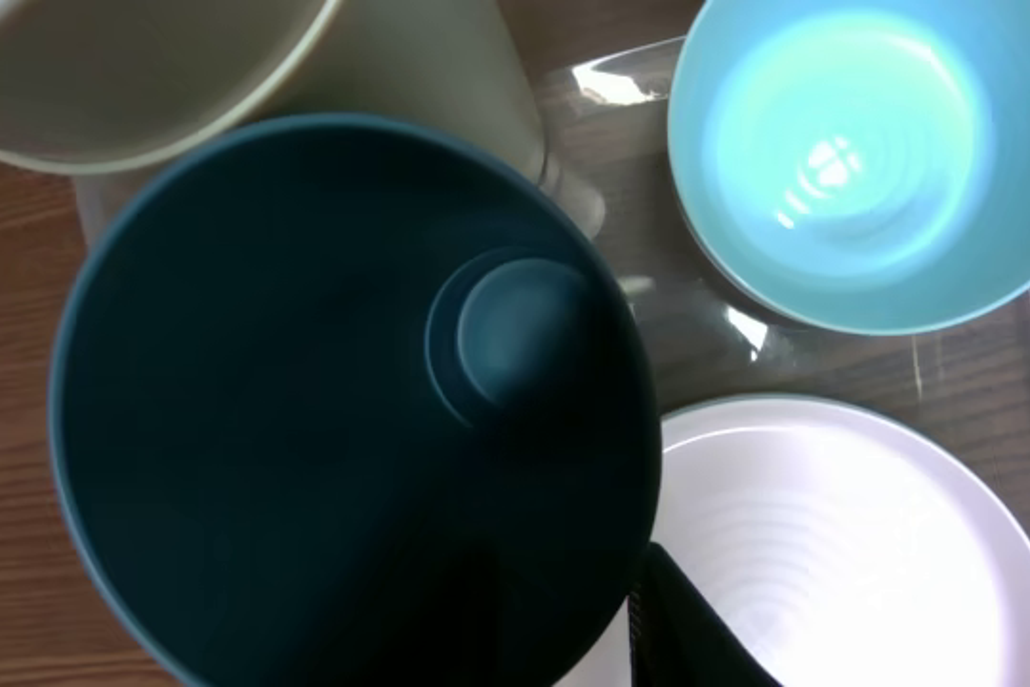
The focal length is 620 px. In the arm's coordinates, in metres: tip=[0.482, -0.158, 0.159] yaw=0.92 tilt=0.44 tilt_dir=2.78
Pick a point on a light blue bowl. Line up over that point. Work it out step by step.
Light blue bowl: at (901, 155)
Spot straight below the gripper: (615, 412)
Gap right in the image ≈ 0.098 m
Gap up in the image ≈ 0.096 m
Image right, in the arm's axes = (cos(yaw), sin(yaw)) = (cos(0.92), sin(0.92)) = (0.606, 0.796)
Image up, in the arm's axes = (-sin(yaw), cos(yaw)) = (-0.796, 0.606)
Move = gap right × image right + gap up × image up = 0.098 × (0.606, 0.796) + 0.096 × (-0.796, 0.606) = (-0.017, 0.136) m
Goal = tip + move = (0.482, -0.158) + (-0.017, 0.136) = (0.465, -0.022) m
Length of the move = √((-0.017)² + 0.136²) = 0.137 m
Lined up to begin with (within 0.02 m)? 0.137 ≥ 0.02, so no
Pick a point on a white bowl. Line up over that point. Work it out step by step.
White bowl: at (870, 554)
Spot straight below the gripper: (615, 412)
Gap right in the image ≈ 0.096 m
Gap up in the image ≈ -0.047 m
Image right, in the arm's axes = (cos(yaw), sin(yaw)) = (cos(0.92), sin(0.92)) = (0.606, 0.796)
Image up, in the arm's axes = (-sin(yaw), cos(yaw)) = (-0.796, 0.606)
Move = gap right × image right + gap up × image up = 0.096 × (0.606, 0.796) + (-0.047) × (-0.796, 0.606) = (0.096, 0.048) m
Goal = tip + move = (0.482, -0.158) + (0.096, 0.048) = (0.578, -0.110) m
Length of the move = √(0.096² + 0.048²) = 0.107 m
Lined up to begin with (within 0.02 m)? 0.107 ≥ 0.02, so no
